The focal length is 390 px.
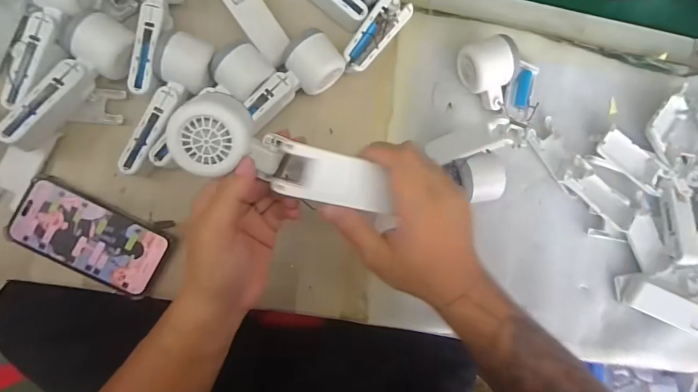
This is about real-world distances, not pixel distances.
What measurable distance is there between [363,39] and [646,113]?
1.274 ft

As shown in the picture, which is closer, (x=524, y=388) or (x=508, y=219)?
(x=524, y=388)

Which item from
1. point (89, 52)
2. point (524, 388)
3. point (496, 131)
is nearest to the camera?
point (524, 388)

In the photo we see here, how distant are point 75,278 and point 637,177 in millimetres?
696

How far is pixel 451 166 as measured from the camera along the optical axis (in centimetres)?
45.9

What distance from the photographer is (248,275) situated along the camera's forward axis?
1.031 feet

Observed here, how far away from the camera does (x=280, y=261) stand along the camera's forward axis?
46.8 cm

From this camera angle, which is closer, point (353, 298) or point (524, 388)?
point (524, 388)

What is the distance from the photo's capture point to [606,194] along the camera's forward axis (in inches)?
19.45

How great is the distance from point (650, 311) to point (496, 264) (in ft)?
0.66

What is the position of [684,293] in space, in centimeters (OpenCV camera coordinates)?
(42.8, 12.5, 50.0)

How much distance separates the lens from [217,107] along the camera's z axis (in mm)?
280

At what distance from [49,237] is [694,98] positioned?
819mm

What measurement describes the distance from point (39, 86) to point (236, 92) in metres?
0.19

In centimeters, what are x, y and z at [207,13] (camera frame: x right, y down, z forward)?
(-16.9, -21.9, 46.9)

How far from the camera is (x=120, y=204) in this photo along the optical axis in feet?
1.47

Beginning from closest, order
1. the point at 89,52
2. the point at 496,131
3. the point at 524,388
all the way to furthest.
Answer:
the point at 524,388, the point at 89,52, the point at 496,131

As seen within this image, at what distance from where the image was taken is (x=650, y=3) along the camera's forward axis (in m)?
0.59

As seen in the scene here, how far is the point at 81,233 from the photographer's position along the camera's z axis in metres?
0.43

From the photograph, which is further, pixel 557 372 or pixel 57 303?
pixel 57 303

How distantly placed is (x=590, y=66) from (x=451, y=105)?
0.641 feet

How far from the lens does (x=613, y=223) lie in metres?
0.48

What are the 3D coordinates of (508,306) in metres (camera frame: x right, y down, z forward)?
(0.133, 0.092, 0.327)
